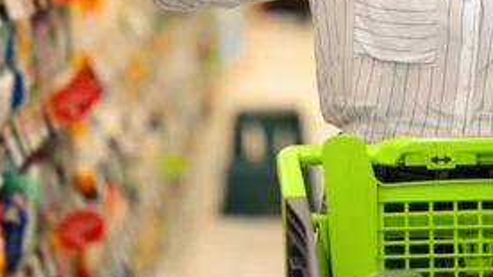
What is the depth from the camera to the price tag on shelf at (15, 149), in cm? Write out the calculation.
Opposite edges: (5, 126), (21, 166)
Actual size parallel to the image plane ≈ 10.5 cm
Apparent size = √((21 - 5)² + (166 - 126)²) = 43 px
Focal length ≈ 1580 px
Distance = focal length · actual size / apparent size = 1580 · 10.5 / 43 = 385.8 cm
